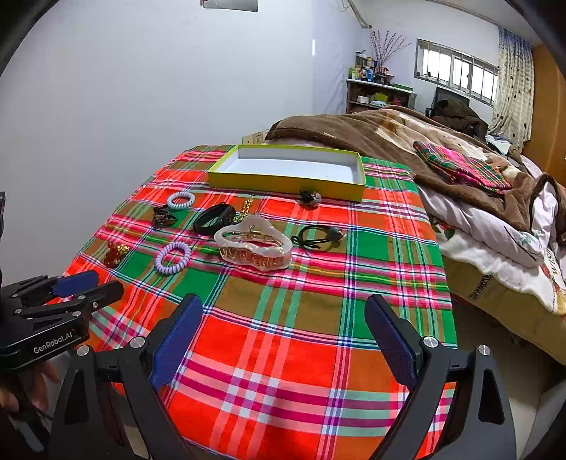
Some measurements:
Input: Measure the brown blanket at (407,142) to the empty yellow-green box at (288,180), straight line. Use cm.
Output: 69.1 centimeters
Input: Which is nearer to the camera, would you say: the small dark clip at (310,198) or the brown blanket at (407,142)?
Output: the small dark clip
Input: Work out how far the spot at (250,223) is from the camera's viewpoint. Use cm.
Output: 24.7 centimeters
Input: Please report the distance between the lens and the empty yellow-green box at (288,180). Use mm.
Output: 341 millimeters
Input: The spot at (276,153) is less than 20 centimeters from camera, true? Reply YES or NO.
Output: NO
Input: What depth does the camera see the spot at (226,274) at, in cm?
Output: 23.8 centimeters
